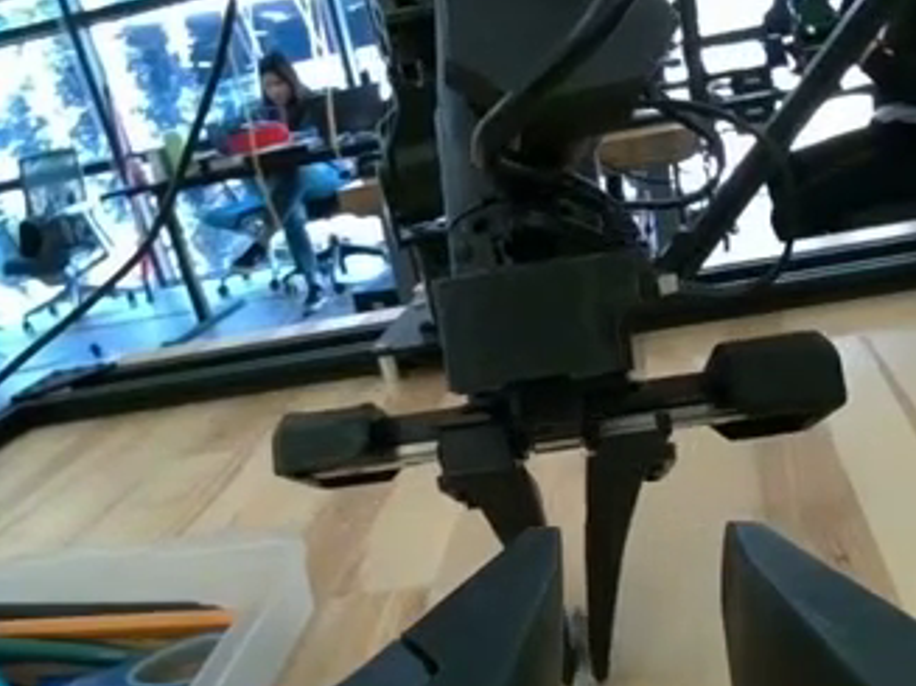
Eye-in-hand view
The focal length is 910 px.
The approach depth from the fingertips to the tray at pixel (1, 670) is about 19.1 centimetres.
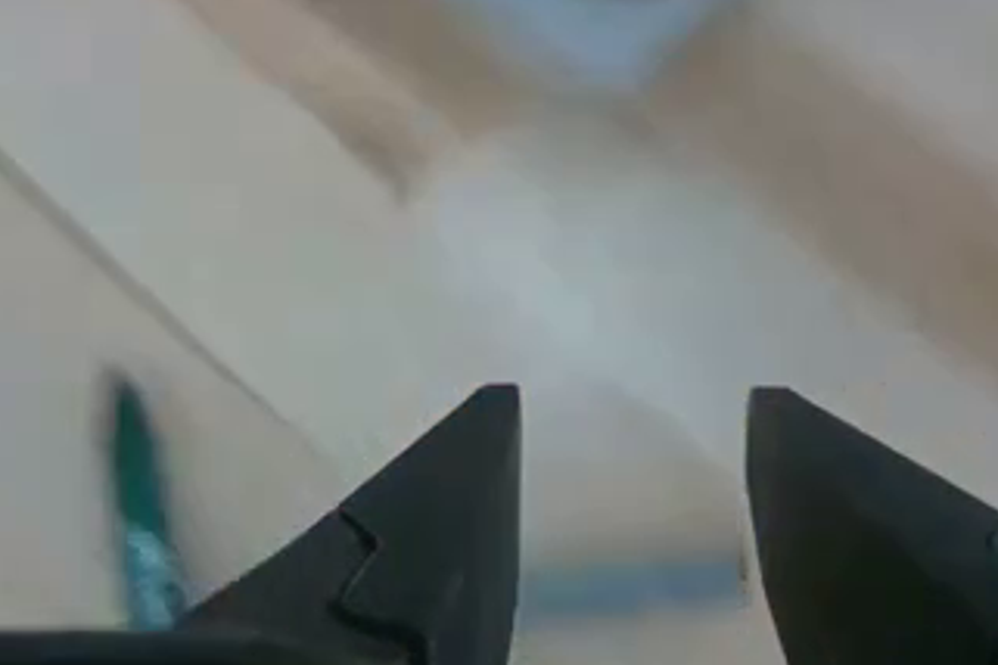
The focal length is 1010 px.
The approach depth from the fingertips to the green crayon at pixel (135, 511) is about 4.5 centimetres.
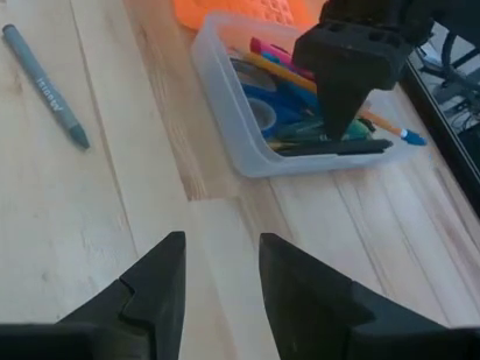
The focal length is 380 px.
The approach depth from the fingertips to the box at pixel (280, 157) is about 14.8 centimetres.
